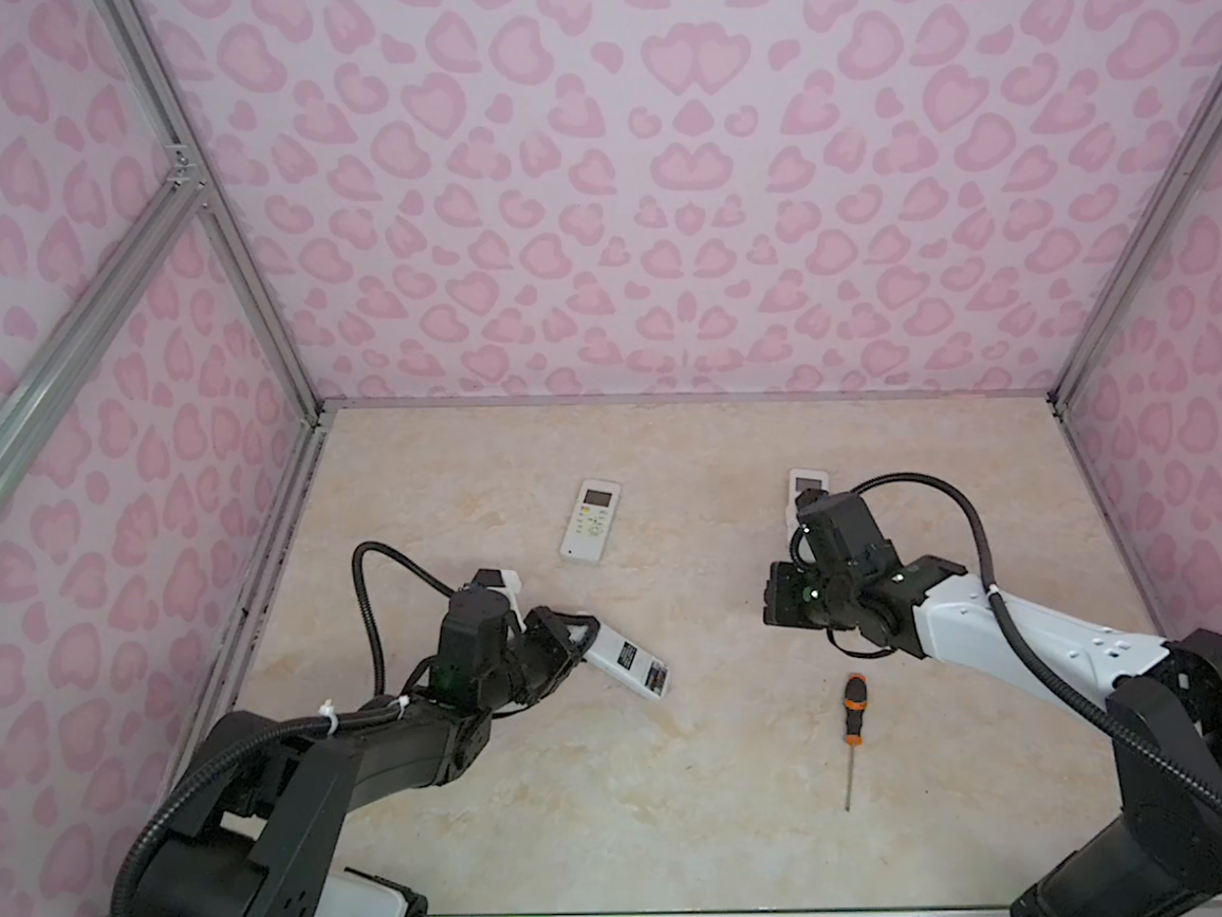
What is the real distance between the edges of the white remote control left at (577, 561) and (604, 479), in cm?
12.9
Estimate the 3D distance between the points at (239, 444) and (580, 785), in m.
0.653
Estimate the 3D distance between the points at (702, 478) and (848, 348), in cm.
31.0
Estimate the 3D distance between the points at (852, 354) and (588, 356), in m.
0.404
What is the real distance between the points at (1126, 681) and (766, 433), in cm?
74.2
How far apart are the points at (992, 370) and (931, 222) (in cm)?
31.2
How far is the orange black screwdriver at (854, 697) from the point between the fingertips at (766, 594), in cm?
15.4
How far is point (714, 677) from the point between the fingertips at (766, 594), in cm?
11.9
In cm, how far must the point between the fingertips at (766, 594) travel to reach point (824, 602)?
14.5
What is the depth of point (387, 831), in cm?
83.2
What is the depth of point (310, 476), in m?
1.157
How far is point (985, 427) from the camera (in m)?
1.203
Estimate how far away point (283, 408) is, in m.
1.202
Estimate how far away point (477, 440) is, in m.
1.190
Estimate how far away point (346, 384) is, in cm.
123.7
